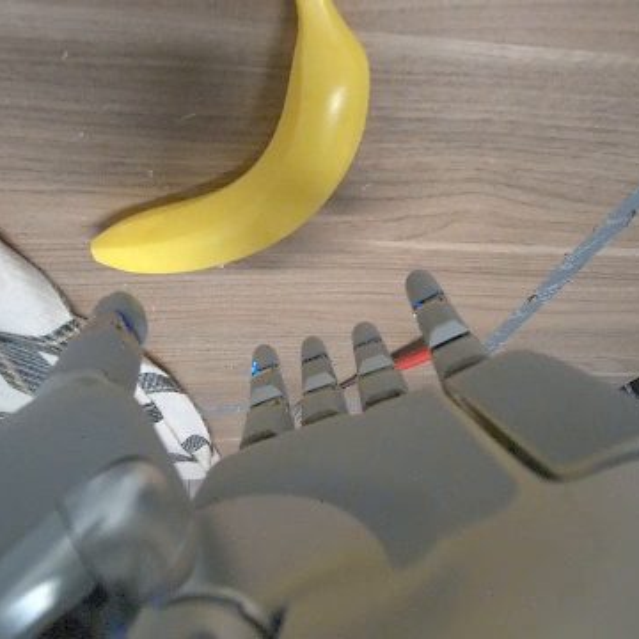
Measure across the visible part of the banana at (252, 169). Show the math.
Real size ≈ 13.4 cm
Edge pixels: (165, 272), (360, 43)
Apparent size = √((360 − 165)² + (272 − 43)²) = 301 px
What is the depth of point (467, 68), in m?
0.169
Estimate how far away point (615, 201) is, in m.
0.234
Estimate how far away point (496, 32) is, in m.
0.159
